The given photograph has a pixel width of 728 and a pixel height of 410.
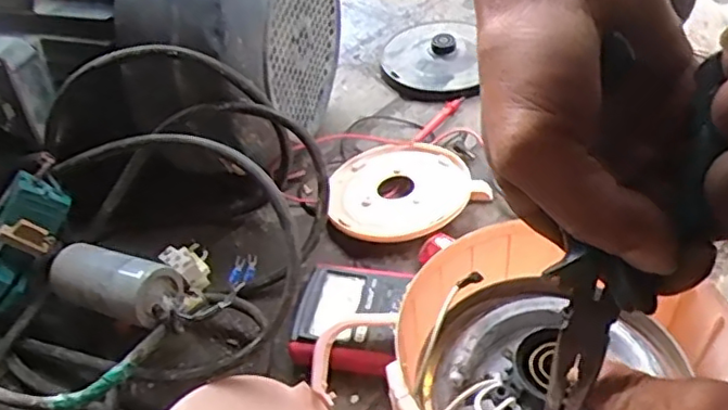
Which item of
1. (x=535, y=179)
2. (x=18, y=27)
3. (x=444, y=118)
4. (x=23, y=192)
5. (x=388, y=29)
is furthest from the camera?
(x=388, y=29)

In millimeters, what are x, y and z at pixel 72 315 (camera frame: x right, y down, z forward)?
(-248, 94, 566)

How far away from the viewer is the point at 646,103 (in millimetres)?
249

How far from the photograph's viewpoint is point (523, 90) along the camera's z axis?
22.0cm

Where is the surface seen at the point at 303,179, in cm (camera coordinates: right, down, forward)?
(-6.4, -2.7, 70.5)

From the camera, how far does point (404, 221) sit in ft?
2.001

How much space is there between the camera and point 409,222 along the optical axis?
1.987 ft

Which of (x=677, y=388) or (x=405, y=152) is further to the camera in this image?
(x=405, y=152)

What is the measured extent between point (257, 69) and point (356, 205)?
0.535 feet

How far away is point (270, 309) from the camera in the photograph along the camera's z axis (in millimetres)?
589

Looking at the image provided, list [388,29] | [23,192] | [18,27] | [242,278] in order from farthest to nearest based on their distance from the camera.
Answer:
1. [388,29]
2. [18,27]
3. [23,192]
4. [242,278]

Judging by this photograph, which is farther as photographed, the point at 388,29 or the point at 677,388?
the point at 388,29

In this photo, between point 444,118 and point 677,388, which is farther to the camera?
point 444,118

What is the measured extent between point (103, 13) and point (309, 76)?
201mm

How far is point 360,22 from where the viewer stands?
929 millimetres

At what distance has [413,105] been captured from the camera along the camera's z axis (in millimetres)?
779

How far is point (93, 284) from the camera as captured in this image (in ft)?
1.715

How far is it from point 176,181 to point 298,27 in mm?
199

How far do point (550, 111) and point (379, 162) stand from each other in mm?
483

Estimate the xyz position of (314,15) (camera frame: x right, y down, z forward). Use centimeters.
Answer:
(-5.0, -19.1, 67.4)

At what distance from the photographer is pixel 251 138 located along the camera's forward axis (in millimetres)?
601

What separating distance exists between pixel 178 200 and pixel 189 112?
0.140 m

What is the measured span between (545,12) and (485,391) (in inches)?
6.17
